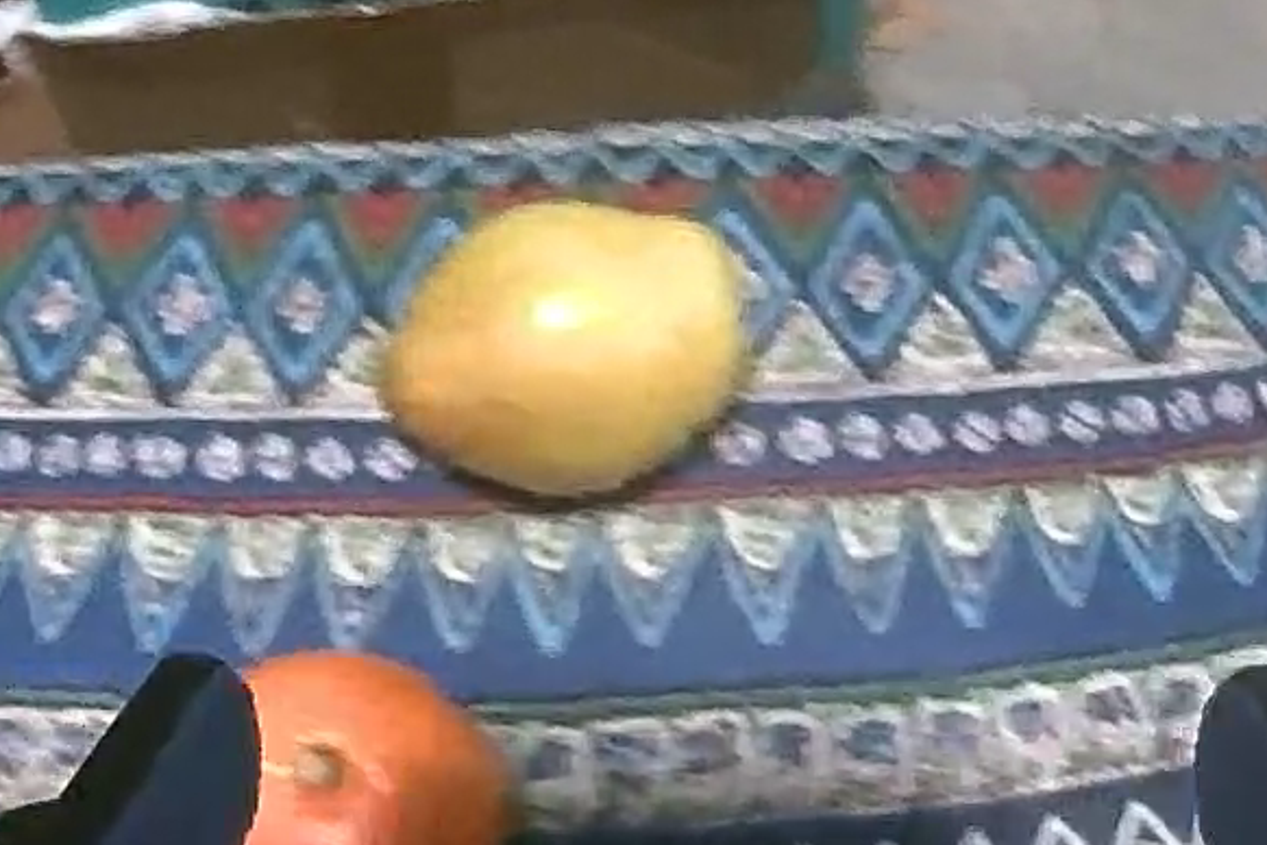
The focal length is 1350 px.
Query: 5.3 cm of clearance, enough for the yellow-green fruit? Return a boolean.
Result: false
Query: From the camera, how far is the yellow-green fruit in cm?
Result: 27.7
